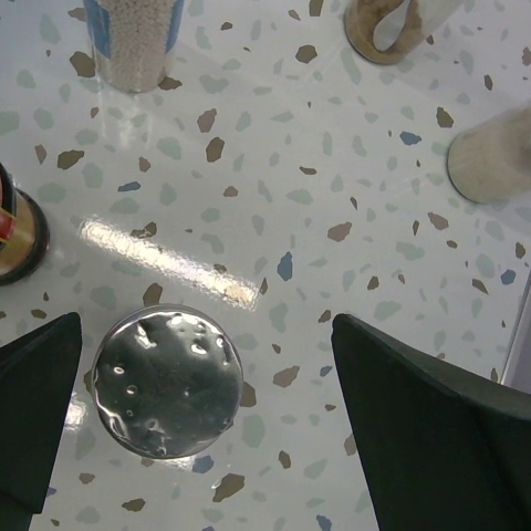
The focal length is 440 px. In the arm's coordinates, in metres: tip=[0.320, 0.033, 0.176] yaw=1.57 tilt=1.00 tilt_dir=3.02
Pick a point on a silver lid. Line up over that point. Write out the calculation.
Silver lid: pixel (168, 375)
Where the gripper would land: (198, 324)
Gap right in the image ≈ -0.011 m
Gap up in the image ≈ -0.019 m
Image right, in the arm's axes = (cos(yaw), sin(yaw)) = (cos(1.57), sin(1.57)) = (0.001, 1.000)
Image up, in the arm's axes = (-sin(yaw), cos(yaw)) = (-1.000, 0.001)
Move = gap right × image right + gap up × image up = -0.011 × (0.001, 1.000) + (-0.019) × (-1.000, 0.001) = (0.019, -0.011) m
Target = tip + move = (0.320, 0.033) + (0.019, -0.011) = (0.339, 0.022) m
Length of the move = √(0.019² + (-0.011)²) = 0.022 m
Lined up already (within 0.02 m)? 0.022 ≥ 0.02, so no
